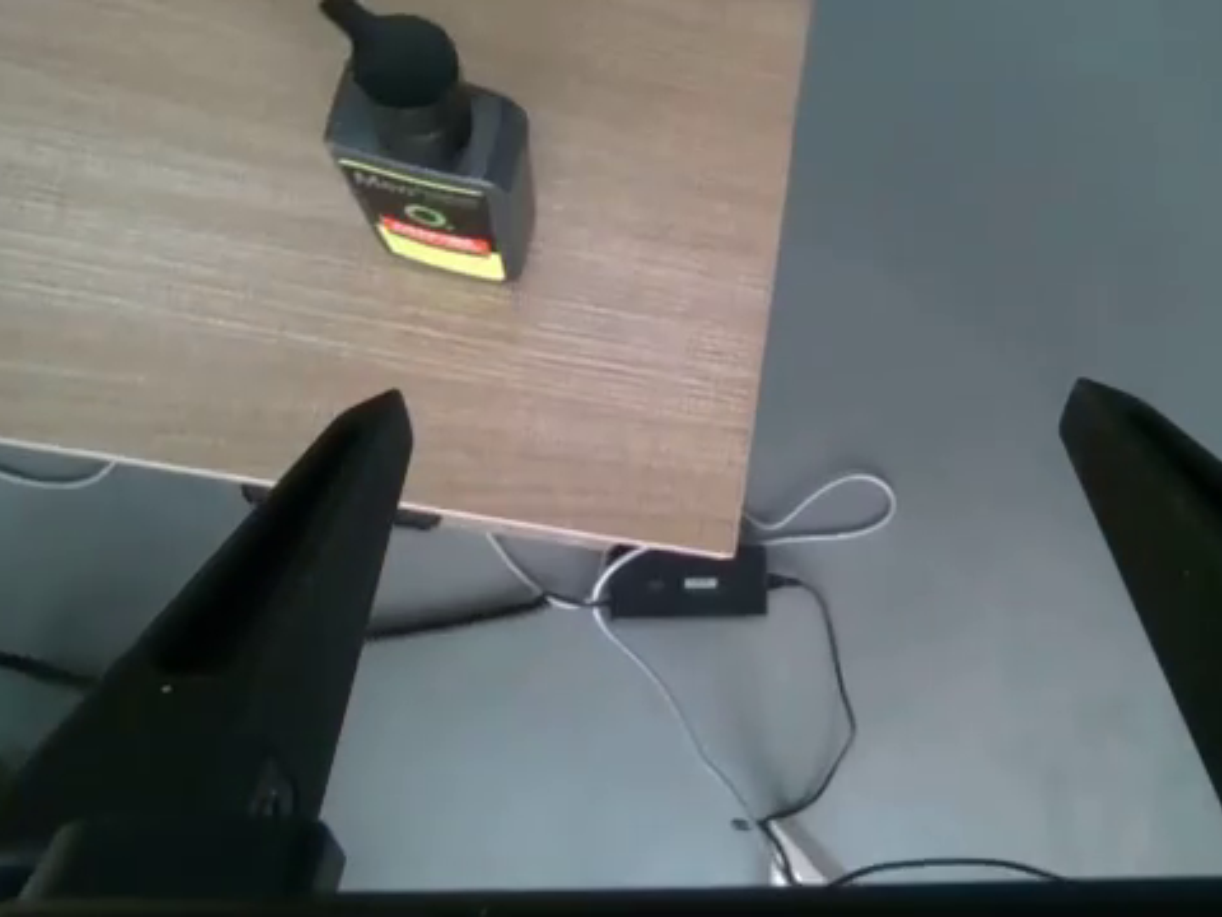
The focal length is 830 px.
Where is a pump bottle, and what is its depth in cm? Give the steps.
Pixel: (428, 166)
Opposite edges: (329, 144), (528, 136)
Size in the image = √((528 − 329)² + (144 − 136)²) = 199 px
Physical size ≈ 6.6 cm
Distance = focal length × physical size / size in the image = 830 × 6.6 / 199 = 27.5 cm
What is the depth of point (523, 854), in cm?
103.8
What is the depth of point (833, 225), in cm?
117.0
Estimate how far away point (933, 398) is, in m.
1.174
